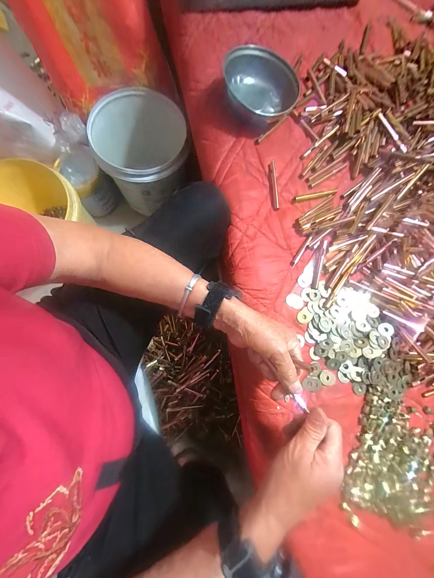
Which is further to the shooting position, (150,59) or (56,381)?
(150,59)

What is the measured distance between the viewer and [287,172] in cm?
42.1

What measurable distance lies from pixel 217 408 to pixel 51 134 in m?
0.974

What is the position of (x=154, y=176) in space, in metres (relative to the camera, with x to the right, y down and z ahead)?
(-0.168, -0.305, 0.606)

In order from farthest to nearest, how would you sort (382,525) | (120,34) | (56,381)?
(120,34), (382,525), (56,381)

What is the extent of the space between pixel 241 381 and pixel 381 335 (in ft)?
0.795

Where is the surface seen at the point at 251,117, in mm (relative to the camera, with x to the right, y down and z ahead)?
(59, -293, 383)

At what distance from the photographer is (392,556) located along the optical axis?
0.329 m

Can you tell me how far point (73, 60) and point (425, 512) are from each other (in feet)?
4.089

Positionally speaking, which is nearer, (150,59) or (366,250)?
(366,250)

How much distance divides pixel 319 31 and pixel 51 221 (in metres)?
0.649

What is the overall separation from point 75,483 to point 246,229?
0.390m

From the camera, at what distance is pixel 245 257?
0.380m

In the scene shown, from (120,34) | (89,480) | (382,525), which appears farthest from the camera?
(120,34)

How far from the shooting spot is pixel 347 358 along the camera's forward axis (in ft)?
1.205

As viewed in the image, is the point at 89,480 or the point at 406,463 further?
the point at 406,463

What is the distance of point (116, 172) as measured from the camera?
605mm

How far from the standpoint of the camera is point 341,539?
1.063 ft

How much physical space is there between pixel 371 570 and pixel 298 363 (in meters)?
0.336

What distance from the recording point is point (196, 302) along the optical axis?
0.286 m

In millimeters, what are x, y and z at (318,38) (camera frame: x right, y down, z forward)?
(213, -527, 470)

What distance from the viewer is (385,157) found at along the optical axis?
427 millimetres

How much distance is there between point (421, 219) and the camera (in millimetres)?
402
